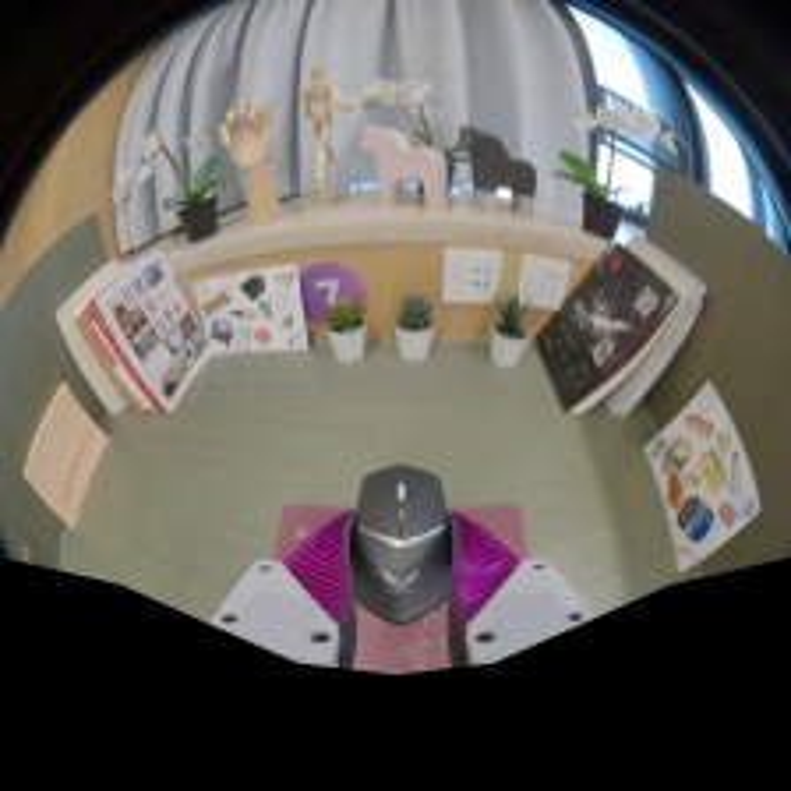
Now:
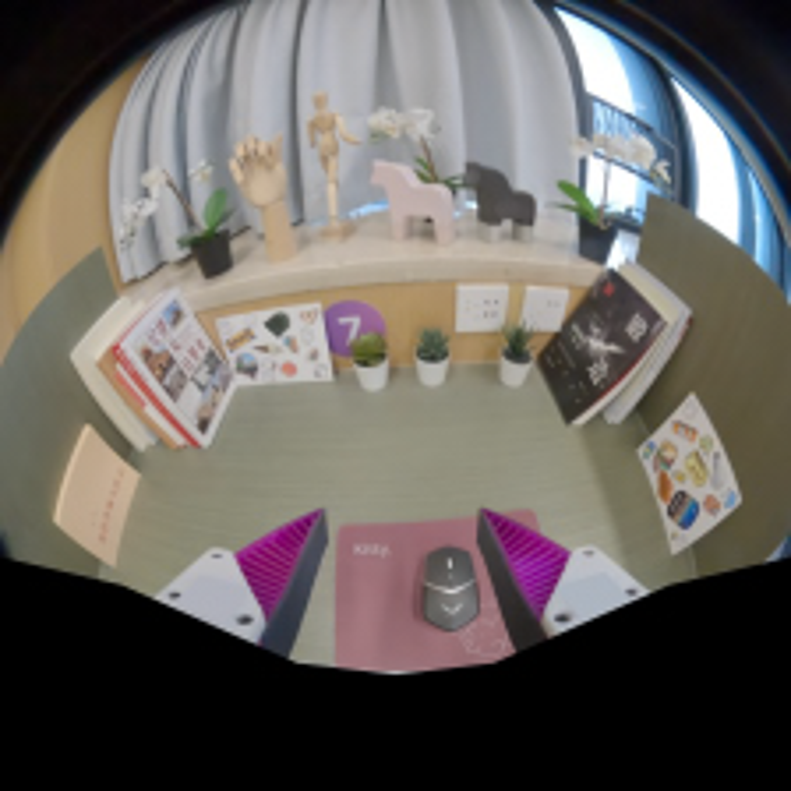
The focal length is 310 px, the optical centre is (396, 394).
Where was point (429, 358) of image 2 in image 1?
[409, 326]
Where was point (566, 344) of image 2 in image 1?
[567, 323]
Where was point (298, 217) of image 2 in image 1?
[293, 190]
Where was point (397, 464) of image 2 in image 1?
[361, 441]
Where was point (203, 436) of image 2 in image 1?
[168, 400]
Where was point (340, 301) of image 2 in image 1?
[317, 263]
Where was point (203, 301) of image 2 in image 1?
[183, 263]
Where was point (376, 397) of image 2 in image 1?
[351, 369]
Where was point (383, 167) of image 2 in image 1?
[373, 132]
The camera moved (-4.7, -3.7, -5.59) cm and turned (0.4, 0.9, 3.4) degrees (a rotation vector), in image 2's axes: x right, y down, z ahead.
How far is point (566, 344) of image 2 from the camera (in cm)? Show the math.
In image 1: (567, 323)
Lens distortion: too large to triangulate
Depth ≈ 50.0 cm
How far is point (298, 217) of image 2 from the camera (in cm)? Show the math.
In image 1: (293, 190)
Lens distortion: too large to triangulate
Depth ≈ 68.9 cm
